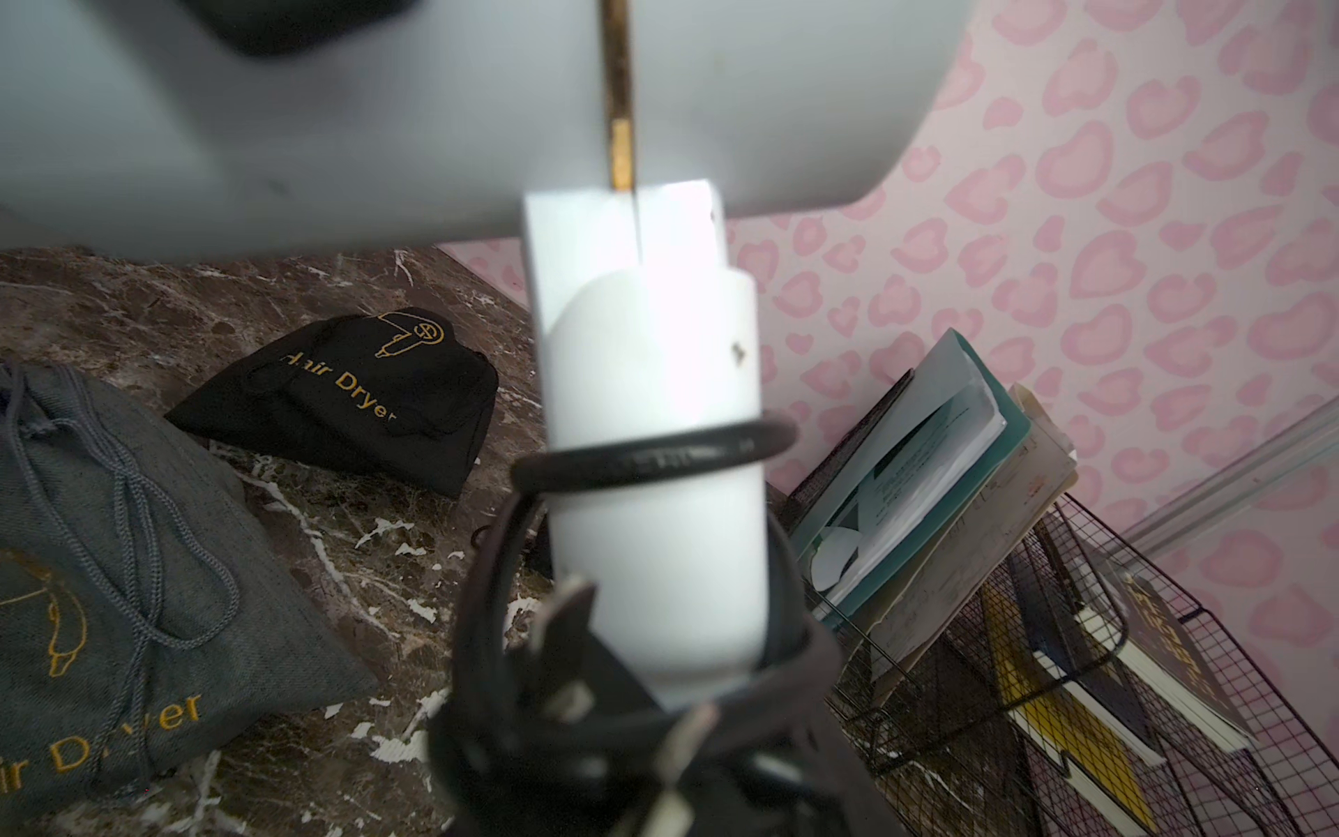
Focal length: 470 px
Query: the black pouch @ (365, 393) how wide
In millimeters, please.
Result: 121
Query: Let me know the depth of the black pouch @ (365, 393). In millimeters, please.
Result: 364
